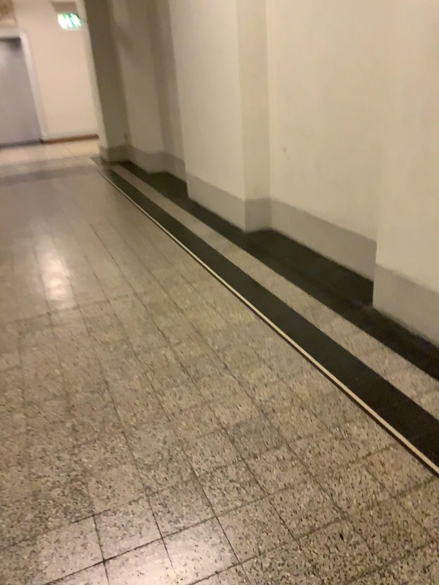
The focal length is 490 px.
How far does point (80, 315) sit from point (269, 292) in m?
1.25

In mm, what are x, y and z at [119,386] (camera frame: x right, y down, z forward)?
(-497, 499, 2430)

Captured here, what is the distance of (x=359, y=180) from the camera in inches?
128

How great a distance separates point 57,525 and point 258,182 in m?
3.40

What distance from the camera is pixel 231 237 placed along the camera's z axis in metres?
4.30

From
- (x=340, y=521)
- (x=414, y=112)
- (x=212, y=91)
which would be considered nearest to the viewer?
(x=340, y=521)

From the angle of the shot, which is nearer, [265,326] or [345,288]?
[265,326]

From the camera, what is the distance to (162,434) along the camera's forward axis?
2.10 meters

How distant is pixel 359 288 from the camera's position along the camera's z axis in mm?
3215

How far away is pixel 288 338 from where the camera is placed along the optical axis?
271cm

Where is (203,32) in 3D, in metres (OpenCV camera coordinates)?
(-0.14, -2.30, 4.41)

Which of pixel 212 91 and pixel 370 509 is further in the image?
pixel 212 91

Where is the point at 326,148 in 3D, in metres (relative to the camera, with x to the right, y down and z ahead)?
(0.78, -0.99, 3.52)

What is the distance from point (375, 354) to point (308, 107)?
2.02 m

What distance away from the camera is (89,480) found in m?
1.88

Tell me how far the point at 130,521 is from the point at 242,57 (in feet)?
11.9

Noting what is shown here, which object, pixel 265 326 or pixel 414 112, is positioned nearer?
pixel 414 112

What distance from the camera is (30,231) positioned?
4.92 m

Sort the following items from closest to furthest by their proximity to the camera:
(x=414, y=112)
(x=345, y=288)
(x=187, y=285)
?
(x=414, y=112)
(x=345, y=288)
(x=187, y=285)

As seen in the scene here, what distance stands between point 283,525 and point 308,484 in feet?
0.65

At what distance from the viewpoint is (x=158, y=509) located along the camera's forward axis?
174cm

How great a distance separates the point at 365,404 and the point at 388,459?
32cm

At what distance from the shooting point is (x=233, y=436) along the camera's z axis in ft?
6.72
